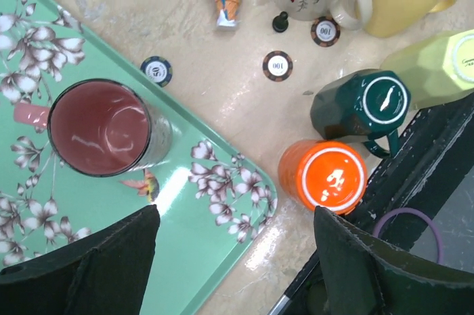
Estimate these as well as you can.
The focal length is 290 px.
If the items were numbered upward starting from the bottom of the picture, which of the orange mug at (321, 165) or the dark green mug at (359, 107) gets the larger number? The dark green mug.
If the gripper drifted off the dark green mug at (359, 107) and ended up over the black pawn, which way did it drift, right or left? Left.
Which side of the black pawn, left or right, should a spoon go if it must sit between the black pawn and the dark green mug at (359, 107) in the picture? Right.
